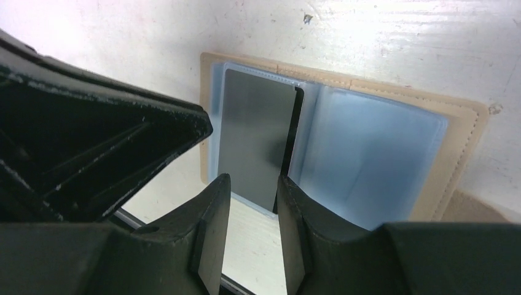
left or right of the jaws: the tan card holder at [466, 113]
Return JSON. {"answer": "right"}
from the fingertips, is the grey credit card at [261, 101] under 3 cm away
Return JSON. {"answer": false}
